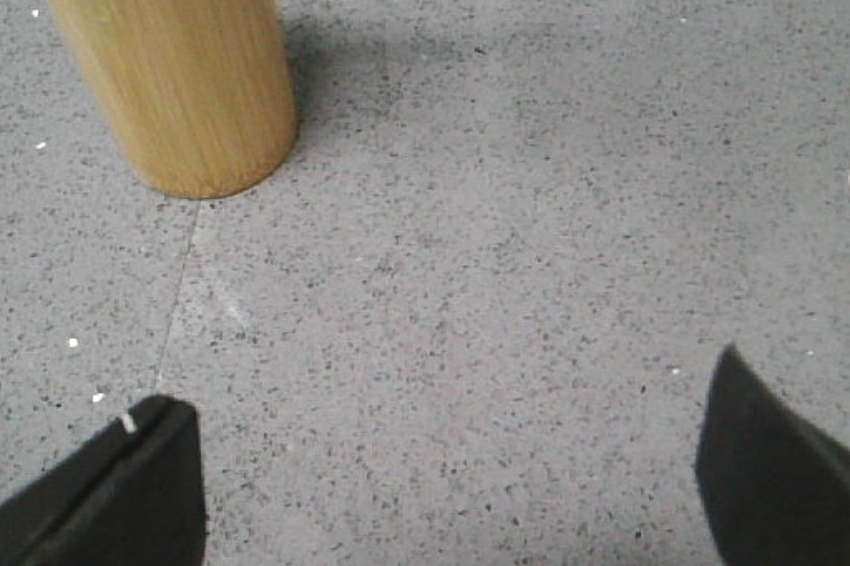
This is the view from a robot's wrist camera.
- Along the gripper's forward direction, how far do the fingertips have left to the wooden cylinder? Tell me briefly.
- 18.7 cm forward.
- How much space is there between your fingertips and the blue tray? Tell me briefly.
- I don't see the blue tray anywhere in the frame.
